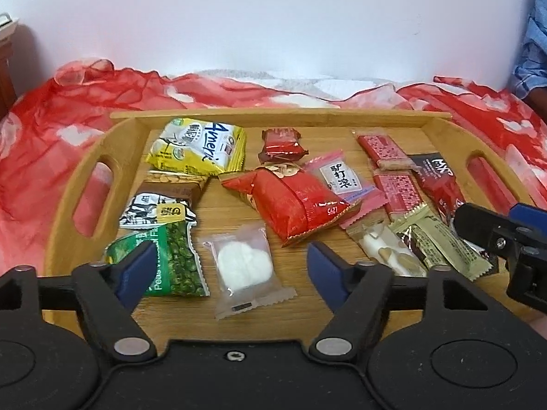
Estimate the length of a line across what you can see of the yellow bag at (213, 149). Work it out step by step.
True size ≈ 7.9 cm
Edges: (155, 141), (245, 154)
Apparent size = √((245 - 155)² + (154 - 141)²) = 91 px
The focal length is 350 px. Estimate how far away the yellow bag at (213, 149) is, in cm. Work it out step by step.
Depth = focal length · true size / apparent size = 350 · 7.9 / 91 = 30.4 cm
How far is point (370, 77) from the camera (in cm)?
57.5
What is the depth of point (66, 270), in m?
0.187
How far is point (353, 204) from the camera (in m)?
0.213
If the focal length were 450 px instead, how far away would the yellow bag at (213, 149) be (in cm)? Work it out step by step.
Depth = focal length · true size / apparent size = 450 · 7.9 / 91 = 39.1 cm
